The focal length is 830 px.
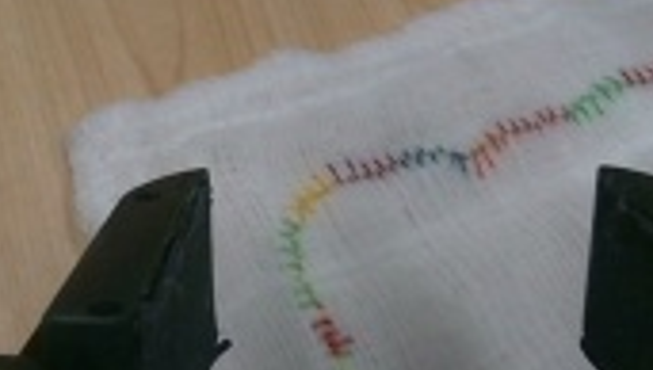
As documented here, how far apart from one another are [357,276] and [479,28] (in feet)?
0.190

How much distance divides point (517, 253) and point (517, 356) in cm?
1.8

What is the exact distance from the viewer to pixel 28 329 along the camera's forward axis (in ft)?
0.422

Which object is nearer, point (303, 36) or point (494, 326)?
point (494, 326)

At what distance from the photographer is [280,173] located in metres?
0.145

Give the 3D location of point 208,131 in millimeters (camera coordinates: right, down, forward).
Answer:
(-21, -9, 147)

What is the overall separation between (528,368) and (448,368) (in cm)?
1.3

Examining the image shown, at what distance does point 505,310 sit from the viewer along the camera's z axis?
136mm

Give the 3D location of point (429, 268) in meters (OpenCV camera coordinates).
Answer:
(0.017, 0.014, 0.139)

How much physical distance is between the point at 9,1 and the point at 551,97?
0.343 ft

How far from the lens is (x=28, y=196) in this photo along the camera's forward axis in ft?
0.457

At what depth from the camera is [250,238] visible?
0.138m

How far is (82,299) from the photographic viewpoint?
0.230 feet

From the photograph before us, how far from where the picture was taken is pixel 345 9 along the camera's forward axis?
0.162 m

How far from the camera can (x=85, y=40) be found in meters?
0.155

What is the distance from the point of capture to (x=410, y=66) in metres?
0.157

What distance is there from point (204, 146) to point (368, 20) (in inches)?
1.66

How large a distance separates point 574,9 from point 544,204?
4.6 cm

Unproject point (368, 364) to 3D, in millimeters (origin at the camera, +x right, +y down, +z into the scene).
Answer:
(7, 28, 130)

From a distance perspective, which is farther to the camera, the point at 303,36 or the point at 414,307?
the point at 303,36

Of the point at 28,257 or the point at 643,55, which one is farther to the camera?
the point at 643,55
